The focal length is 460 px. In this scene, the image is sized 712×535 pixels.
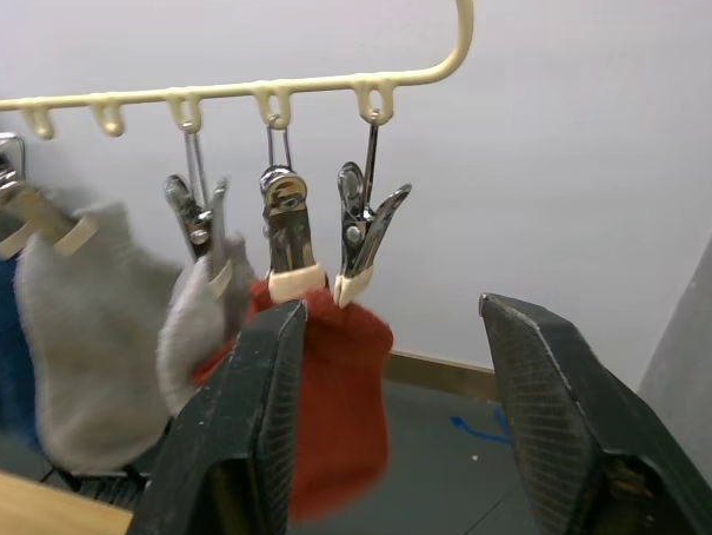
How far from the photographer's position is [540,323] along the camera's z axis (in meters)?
0.080

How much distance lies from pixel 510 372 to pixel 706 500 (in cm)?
3.5

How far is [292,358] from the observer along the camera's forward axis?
8.1cm

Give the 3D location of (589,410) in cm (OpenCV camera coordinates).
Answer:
(3.3, 2.0, 6.5)

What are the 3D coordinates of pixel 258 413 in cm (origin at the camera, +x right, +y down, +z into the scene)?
(-1.4, 2.0, 6.5)

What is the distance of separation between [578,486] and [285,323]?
0.173 ft

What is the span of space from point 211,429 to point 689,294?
100.1 centimetres

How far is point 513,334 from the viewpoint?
0.085m

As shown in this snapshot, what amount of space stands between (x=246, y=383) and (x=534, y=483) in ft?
0.160

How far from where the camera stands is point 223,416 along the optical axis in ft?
0.212

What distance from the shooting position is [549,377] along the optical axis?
0.239ft

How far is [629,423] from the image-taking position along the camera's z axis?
2.49 inches

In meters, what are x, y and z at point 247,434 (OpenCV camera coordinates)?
(-0.014, 0.022, 0.062)

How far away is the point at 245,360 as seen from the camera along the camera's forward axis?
0.074m

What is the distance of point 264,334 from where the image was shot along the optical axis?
81mm

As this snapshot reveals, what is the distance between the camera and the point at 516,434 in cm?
8.1
